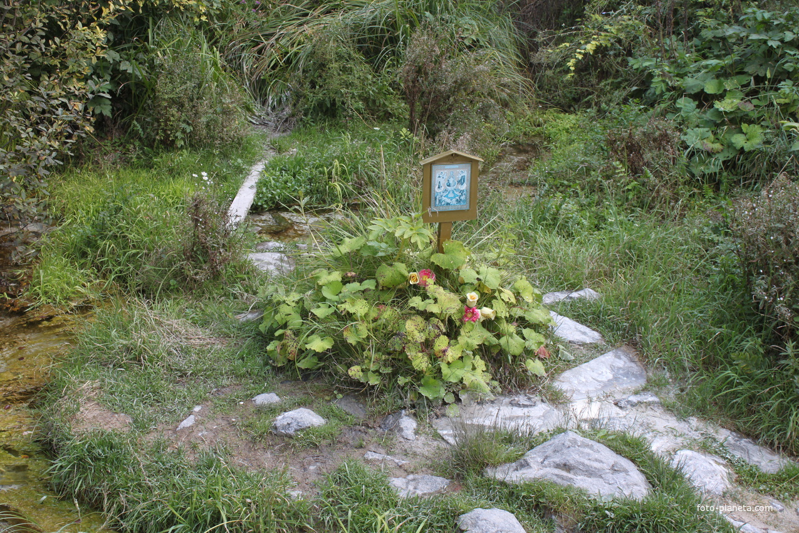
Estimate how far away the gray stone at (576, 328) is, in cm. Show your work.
Opposite edges: (550, 315), (602, 339)
Real span ≈ 37.0 cm
Span in the image = sqrt((602 - 550)^2 + (339 - 315)^2) = 57 px
Focal length ≈ 610 px
Depth = focal length * real span / span in the image = 610 * 37.0 / 57 = 396.0 cm
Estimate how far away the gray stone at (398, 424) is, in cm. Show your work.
Opposite edges: (380, 423), (415, 436)
Real span ≈ 19.0 cm
Span in the image = sqrt((415 - 380)^2 + (436 - 423)^2) = 37 px
Depth = focal length * real span / span in the image = 610 * 19.0 / 37 = 313.2 cm
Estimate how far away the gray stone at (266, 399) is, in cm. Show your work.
Opposite edges: (253, 401), (278, 396)
Real span ≈ 13.8 cm
Span in the image = sqrt((278 - 253)^2 + (401 - 396)^2) = 25 px
Depth = focal length * real span / span in the image = 610 * 13.8 / 25 = 336.7 cm
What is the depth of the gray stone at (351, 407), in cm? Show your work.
Opposite edges: (335, 399), (365, 418)
Real span ≈ 19.2 cm
Span in the image = sqrt((365 - 335)^2 + (418 - 399)^2) = 36 px
Depth = focal length * real span / span in the image = 610 * 19.2 / 36 = 325.3 cm
